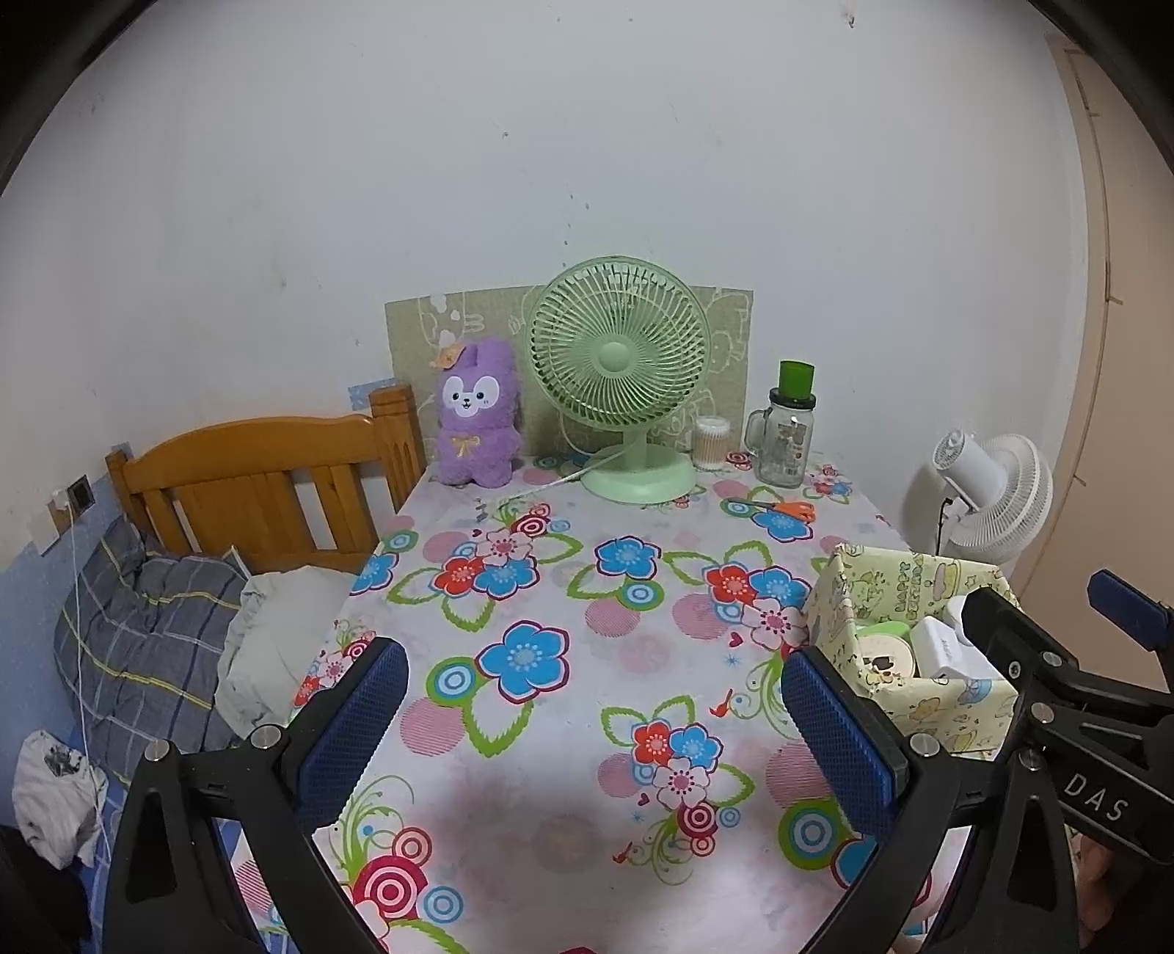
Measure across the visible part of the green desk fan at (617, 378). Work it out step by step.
Physical span ≈ 19.9 cm
Endpoints: (532, 370), (697, 387)
Apparent span = √((697 − 532)² + (387 − 370)²) = 166 px
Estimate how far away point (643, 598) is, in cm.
45.4
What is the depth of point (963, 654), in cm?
26.7
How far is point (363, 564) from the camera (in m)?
0.820
